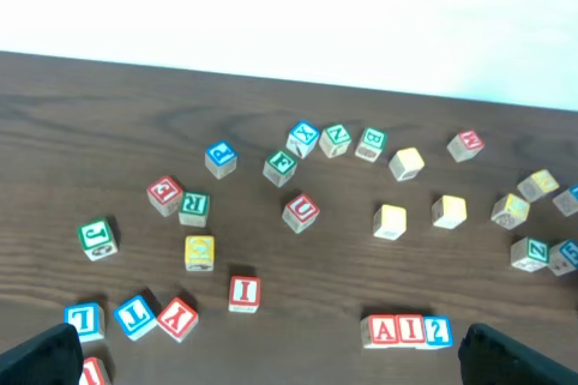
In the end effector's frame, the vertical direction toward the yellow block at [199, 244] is down.
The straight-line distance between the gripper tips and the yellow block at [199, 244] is 33.4 cm.
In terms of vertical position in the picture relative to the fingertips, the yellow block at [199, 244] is further up.
